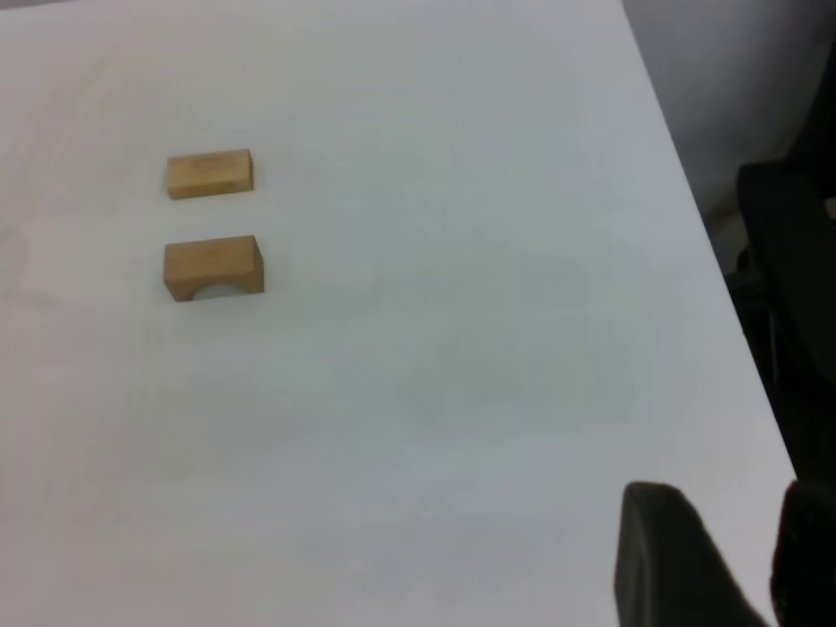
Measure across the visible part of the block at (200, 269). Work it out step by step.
True size ≈ 6.4 cm
Edge pixels: (163, 273), (262, 263)
Apparent size = √((262 − 163)² + (273 − 263)²) = 100 px
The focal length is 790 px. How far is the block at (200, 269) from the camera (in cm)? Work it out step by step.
Depth = focal length × true size / apparent size = 790 × 6.4 / 100 = 50.6 cm
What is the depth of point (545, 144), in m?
0.61
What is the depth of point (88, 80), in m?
0.66
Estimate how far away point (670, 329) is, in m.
0.53
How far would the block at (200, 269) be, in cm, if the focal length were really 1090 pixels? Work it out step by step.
Depth = focal length × true size / apparent size = 1090 × 6.4 / 100 = 69.8 cm
